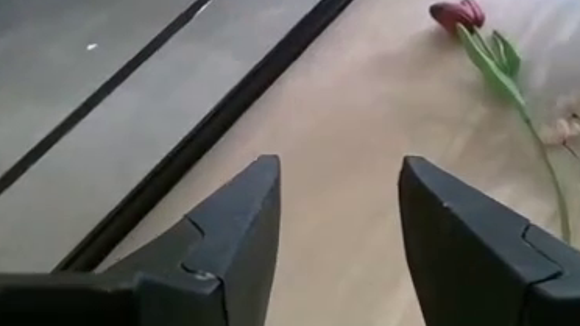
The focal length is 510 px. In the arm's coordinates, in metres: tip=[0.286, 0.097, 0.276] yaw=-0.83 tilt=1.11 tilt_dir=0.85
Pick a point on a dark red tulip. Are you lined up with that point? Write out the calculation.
Dark red tulip: at (454, 14)
Where the gripper would land if it went straight down: below the image
Error right in the image ~ 0.100 m
Error up in the image ~ 0.335 m
Image right, in the arm's axes = (cos(yaw), sin(yaw)) = (cos(-0.83), sin(-0.83)) = (0.675, -0.738)
Image up, in the arm's axes = (-sin(yaw), cos(yaw)) = (0.738, 0.675)
Move = error right * image right + error up * image up = 0.100 * (0.675, -0.738) + 0.335 * (0.738, 0.675) = (0.315, 0.152) m
New position = tip + move = (0.286, 0.097) + (0.315, 0.152) = (0.601, 0.249) m
Distance to move = sqrt(0.315**2 + 0.152**2) = 0.350 m
Lined up (within 0.02 m)? 0.350 >= 0.02, so no
